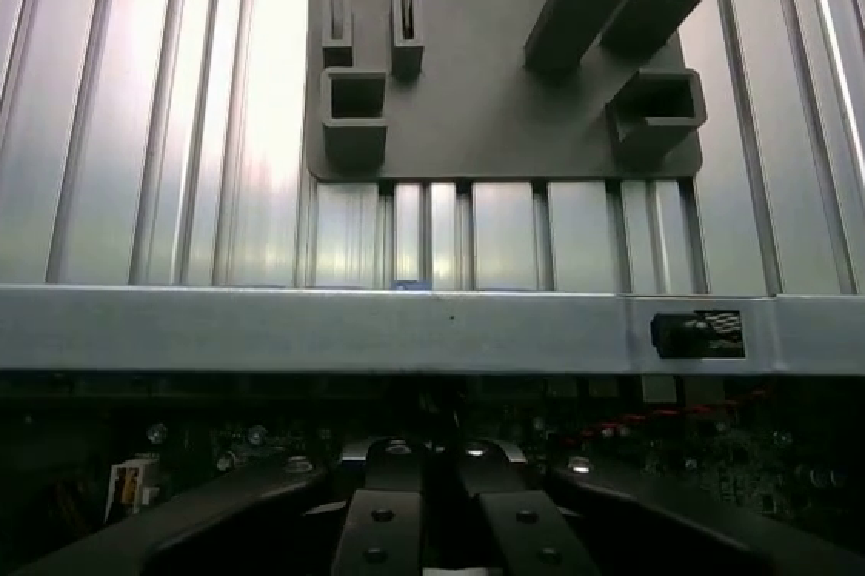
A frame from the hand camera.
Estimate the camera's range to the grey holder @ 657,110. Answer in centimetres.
Its depth is about 31.0 centimetres.

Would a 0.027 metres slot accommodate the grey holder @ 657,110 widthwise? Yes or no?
no

